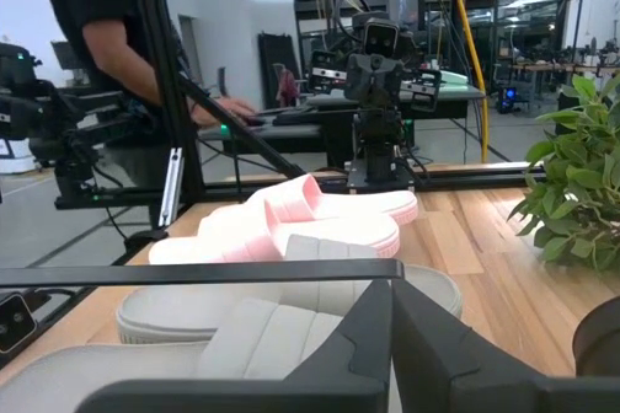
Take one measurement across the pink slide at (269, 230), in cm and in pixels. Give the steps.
Real size: about 20.2 cm
Endpoints: (197, 233), (398, 227)
Size in pixels = sqrt((398 - 197)^2 + (233 - 227)^2) = 201 px
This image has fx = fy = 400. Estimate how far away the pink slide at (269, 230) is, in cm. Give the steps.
Depth = focal length * real size / size in pixels = 400 * 20.2 / 201 = 40.2 cm
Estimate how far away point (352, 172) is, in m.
0.791
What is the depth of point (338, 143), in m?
1.090
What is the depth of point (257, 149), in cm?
75.0
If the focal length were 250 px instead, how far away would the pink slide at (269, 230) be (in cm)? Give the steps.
Depth = focal length * real size / size in pixels = 250 * 20.2 / 201 = 25.1 cm
